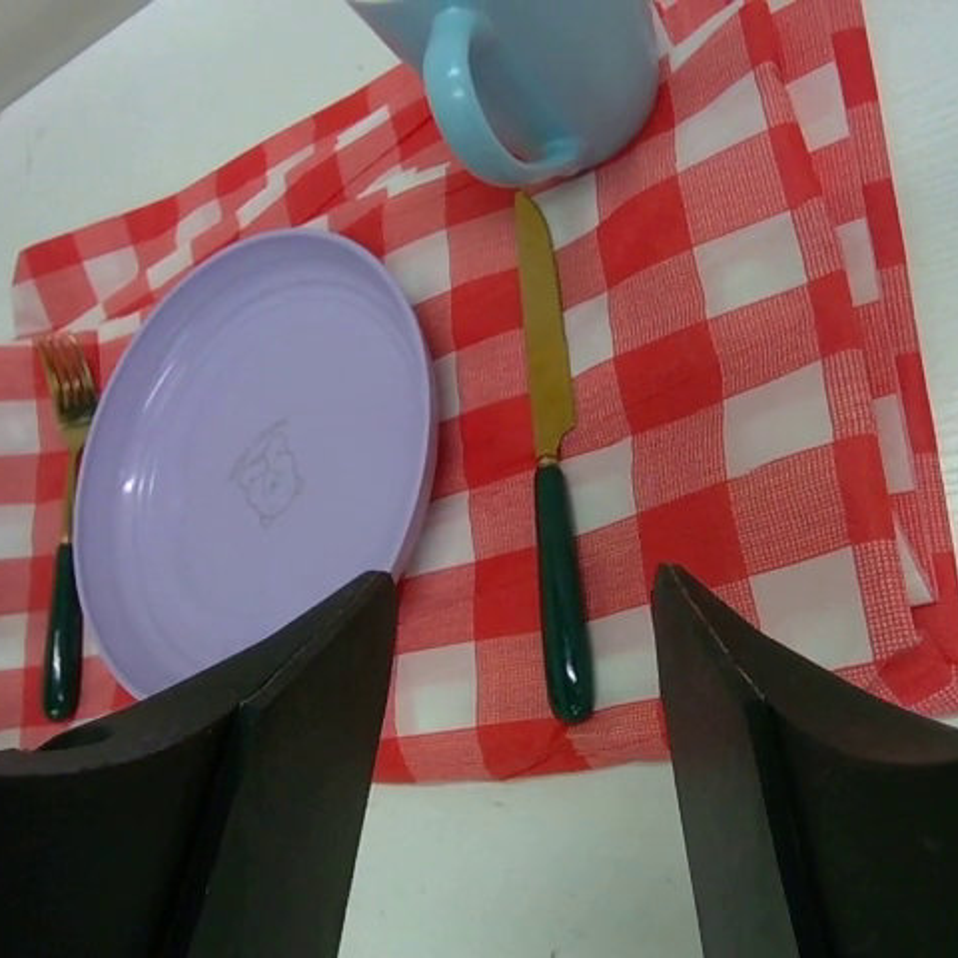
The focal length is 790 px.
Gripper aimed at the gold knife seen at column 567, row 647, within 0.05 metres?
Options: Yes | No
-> No
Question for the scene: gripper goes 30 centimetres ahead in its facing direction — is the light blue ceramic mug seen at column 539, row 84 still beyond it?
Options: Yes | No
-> No
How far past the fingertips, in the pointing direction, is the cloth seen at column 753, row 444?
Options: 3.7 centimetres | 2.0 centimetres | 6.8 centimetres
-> 6.8 centimetres
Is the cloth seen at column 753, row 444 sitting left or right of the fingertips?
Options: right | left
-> right
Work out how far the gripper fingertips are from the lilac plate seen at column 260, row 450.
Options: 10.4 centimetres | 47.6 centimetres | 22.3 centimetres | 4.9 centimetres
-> 22.3 centimetres
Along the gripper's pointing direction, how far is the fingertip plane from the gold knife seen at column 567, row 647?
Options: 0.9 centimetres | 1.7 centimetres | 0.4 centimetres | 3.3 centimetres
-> 3.3 centimetres
